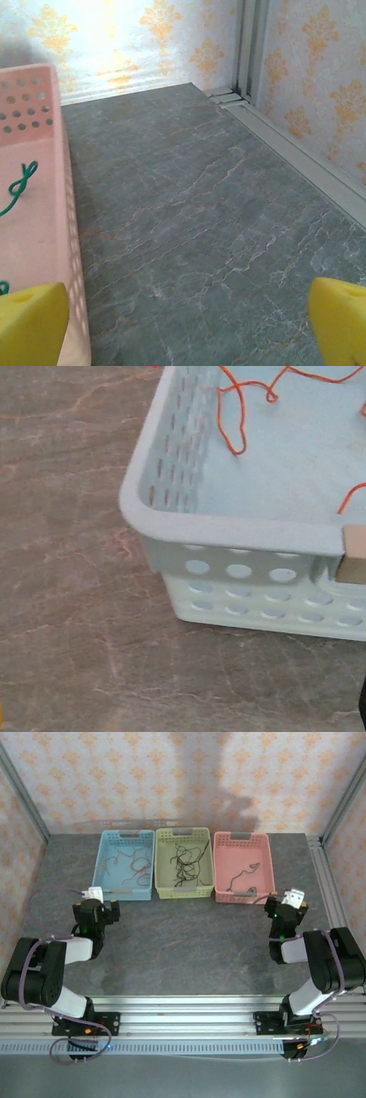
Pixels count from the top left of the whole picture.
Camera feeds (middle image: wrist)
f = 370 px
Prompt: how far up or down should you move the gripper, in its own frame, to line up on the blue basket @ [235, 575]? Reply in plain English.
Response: Moving 1 cm up aligns it.

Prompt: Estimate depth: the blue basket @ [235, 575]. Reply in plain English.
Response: It's 13 cm away.

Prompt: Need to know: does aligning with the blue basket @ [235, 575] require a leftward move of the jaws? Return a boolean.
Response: False

